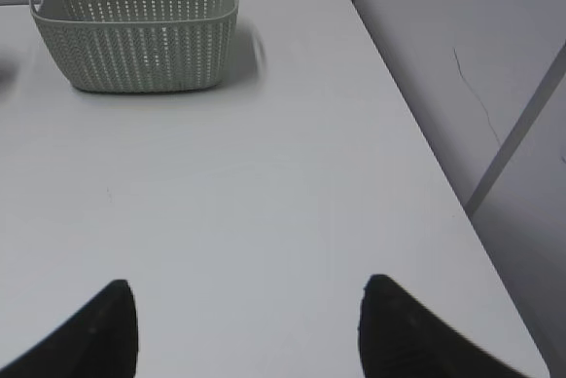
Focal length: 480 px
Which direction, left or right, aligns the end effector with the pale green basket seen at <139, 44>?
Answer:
left
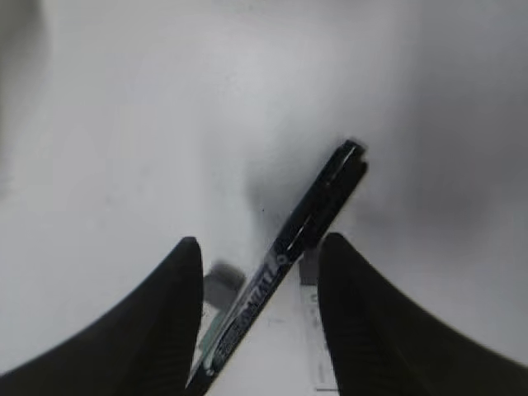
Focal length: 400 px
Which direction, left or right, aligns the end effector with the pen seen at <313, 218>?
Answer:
right
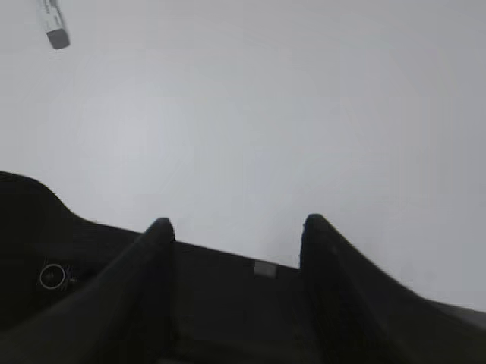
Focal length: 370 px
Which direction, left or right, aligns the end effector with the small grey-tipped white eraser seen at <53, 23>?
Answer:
left
